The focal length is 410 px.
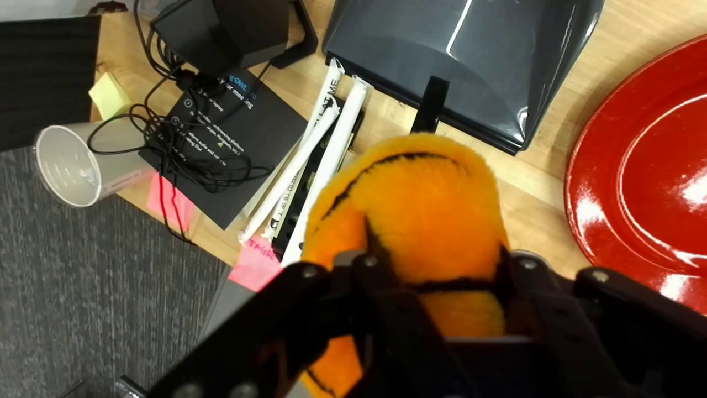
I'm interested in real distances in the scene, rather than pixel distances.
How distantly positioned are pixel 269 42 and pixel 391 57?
12.6 centimetres

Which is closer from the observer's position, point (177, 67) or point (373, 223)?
point (373, 223)

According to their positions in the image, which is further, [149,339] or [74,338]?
[74,338]

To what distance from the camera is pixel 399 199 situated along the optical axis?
15.2 cm

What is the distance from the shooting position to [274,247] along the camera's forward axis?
1.820 feet

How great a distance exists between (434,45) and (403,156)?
280 mm

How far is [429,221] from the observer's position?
146mm

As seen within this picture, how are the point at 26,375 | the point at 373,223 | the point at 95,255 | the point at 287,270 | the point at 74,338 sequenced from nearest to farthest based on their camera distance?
1. the point at 287,270
2. the point at 373,223
3. the point at 95,255
4. the point at 74,338
5. the point at 26,375

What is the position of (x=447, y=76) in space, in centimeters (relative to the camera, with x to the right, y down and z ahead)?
(9.3, -12.3, 40.7)

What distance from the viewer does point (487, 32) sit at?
1.248 feet

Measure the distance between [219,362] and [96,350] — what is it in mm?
3398

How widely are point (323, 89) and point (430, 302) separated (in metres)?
0.36

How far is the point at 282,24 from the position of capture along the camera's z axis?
1.302 feet

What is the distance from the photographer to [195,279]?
87.73 inches

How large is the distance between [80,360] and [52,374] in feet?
1.48

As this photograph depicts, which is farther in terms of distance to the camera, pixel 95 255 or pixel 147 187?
pixel 95 255

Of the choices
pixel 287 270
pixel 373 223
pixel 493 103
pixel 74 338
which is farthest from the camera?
pixel 74 338

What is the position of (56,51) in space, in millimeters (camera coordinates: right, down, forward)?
(-553, -274, 752)

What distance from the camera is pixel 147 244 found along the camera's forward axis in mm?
2252

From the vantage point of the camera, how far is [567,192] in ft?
1.26

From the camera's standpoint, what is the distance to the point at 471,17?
38.1 centimetres

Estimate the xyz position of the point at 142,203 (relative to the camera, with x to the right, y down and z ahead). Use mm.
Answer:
(-326, 7, 625)

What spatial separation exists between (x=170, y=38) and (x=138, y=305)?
2.57 meters
